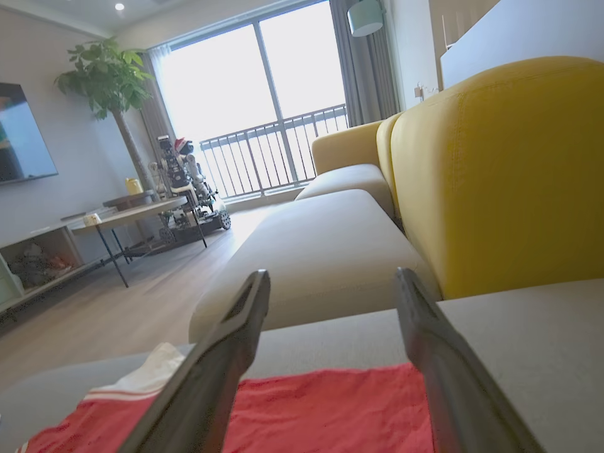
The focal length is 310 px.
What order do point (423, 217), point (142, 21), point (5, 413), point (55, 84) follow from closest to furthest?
point (5, 413), point (423, 217), point (55, 84), point (142, 21)

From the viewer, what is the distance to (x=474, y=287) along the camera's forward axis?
52.0cm

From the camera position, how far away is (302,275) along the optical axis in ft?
2.289

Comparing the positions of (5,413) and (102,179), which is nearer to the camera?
(5,413)

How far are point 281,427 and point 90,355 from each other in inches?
54.30

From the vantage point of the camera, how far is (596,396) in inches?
8.95

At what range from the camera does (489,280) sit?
19.83 inches

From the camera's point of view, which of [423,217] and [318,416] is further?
[423,217]

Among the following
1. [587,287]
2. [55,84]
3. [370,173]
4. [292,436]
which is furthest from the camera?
[55,84]

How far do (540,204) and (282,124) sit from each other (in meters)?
3.148

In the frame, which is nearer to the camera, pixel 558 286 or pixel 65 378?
pixel 558 286

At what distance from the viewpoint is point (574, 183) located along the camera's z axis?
1.343 ft

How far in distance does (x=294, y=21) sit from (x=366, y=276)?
10.647 ft

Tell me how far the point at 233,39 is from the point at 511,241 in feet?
11.659

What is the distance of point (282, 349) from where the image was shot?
41.9 centimetres

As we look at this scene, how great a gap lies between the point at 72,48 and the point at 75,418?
3487mm

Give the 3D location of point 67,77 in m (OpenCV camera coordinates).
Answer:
(-1.910, -1.216, 2.592)

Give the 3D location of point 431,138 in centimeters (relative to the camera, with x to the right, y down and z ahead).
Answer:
(23.2, -15.7, 53.4)

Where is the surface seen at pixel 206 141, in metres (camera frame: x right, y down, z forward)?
(-1.067, -0.964, 3.576)

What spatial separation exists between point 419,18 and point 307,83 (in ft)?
5.670

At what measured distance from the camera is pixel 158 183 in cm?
271.1

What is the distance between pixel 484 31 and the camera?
33.57 inches

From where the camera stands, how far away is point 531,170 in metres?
0.427
